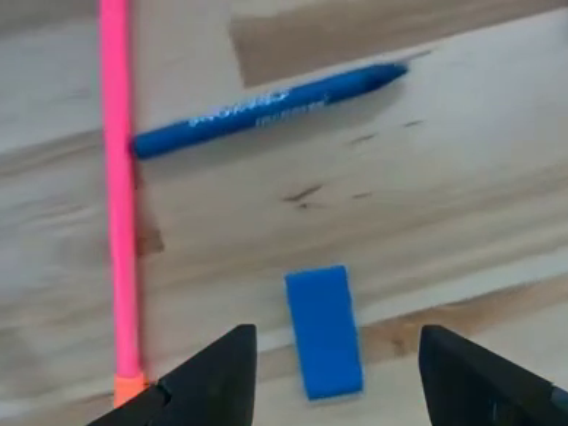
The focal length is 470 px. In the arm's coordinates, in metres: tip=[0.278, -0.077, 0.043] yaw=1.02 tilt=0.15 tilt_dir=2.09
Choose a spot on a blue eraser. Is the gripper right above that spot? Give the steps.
Blue eraser: pixel (323, 331)
Spot straight below the gripper: (323, 289)
Offset right in the image ~ 0.000 m
Offset up in the image ~ -0.015 m
Image right, in the arm's axes = (cos(yaw), sin(yaw)) = (cos(1.02), sin(1.02)) = (0.523, 0.852)
Image up, in the arm's axes = (-sin(yaw), cos(yaw)) = (-0.852, 0.523)
Move = offset right * image right + offset up * image up = 0.000 * (0.523, 0.852) + (-0.015) * (-0.852, 0.523) = (0.013, -0.008) m
Goal = tip + move = (0.278, -0.077) + (0.013, -0.008) = (0.291, -0.085) m
Length of the move = sqrt(0.013**2 + (-0.008)**2) = 0.015 m
Lined up (within 0.02 m)? 0.015 < 0.02, so yes
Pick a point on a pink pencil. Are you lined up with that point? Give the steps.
Pink pencil: pixel (119, 204)
Spot straight below the gripper: (323, 289)
Offset right in the image ~ -0.066 m
Offset up in the image ~ 0.030 m
Image right, in the arm's axes = (cos(yaw), sin(yaw)) = (cos(1.02), sin(1.02)) = (0.523, 0.852)
Image up, in the arm's axes = (-sin(yaw), cos(yaw)) = (-0.852, 0.523)
Move = offset right * image right + offset up * image up = -0.066 * (0.523, 0.852) + 0.030 * (-0.852, 0.523) = (-0.060, -0.041) m
Goal = tip + move = (0.278, -0.077) + (-0.060, -0.041) = (0.218, -0.118) m
Length of the move = sqrt((-0.060)**2 + (-0.041)**2) = 0.073 m
Lined up (within 0.02 m)? 0.073 >= 0.02, so no
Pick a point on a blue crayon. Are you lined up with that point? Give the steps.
Blue crayon: pixel (269, 107)
Spot straight below the gripper: (323, 289)
Offset right in the image ~ -0.016 m
Offset up in the image ~ 0.059 m
Image right, in the arm's axes = (cos(yaw), sin(yaw)) = (cos(1.02), sin(1.02)) = (0.523, 0.852)
Image up, in the arm's axes = (-sin(yaw), cos(yaw)) = (-0.852, 0.523)
Move = offset right * image right + offset up * image up = -0.016 * (0.523, 0.852) + 0.059 * (-0.852, 0.523) = (-0.059, 0.017) m
Goal = tip + move = (0.278, -0.077) + (-0.059, 0.017) = (0.219, -0.060) m
Length of the move = sqrt((-0.059)**2 + 0.017**2) = 0.061 m
Lined up (within 0.02 m)? 0.061 >= 0.02, so no
